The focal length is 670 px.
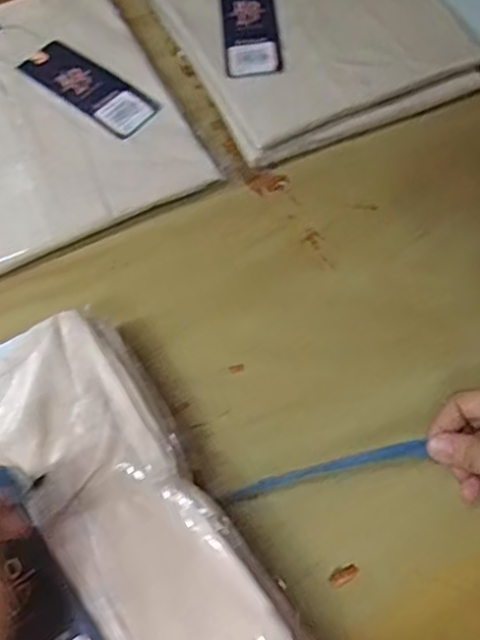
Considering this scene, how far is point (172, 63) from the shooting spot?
1.899 ft

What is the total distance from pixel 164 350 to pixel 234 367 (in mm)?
49

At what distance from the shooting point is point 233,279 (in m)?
0.483

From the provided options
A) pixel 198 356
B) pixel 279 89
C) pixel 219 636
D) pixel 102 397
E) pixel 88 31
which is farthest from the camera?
pixel 88 31

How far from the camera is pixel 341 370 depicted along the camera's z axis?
0.458 meters

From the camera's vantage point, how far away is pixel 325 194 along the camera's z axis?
51.8 centimetres

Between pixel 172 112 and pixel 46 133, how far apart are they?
0.319 feet

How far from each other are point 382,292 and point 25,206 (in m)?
0.266

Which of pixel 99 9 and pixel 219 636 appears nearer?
pixel 219 636

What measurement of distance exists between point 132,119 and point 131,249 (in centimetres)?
10.8

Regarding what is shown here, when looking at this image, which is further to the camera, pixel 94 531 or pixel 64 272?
pixel 64 272

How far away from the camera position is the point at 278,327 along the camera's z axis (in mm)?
468

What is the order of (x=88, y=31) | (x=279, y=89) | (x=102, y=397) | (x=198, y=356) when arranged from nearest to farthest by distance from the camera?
(x=102, y=397)
(x=198, y=356)
(x=279, y=89)
(x=88, y=31)

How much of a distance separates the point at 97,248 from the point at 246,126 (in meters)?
0.143

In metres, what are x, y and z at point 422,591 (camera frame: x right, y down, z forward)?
(0.106, 0.158, 0.393)

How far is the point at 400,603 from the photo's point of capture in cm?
38.6

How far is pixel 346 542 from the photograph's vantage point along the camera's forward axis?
40.1 centimetres

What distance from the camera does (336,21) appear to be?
53.5 cm

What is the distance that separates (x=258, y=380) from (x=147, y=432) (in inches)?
4.35

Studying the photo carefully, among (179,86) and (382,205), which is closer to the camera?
(382,205)

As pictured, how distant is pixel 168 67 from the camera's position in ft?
1.904

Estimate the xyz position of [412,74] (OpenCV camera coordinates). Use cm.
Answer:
(13.5, -19.2, 53.3)

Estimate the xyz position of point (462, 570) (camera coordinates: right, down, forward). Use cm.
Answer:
(13.2, 14.9, 40.2)
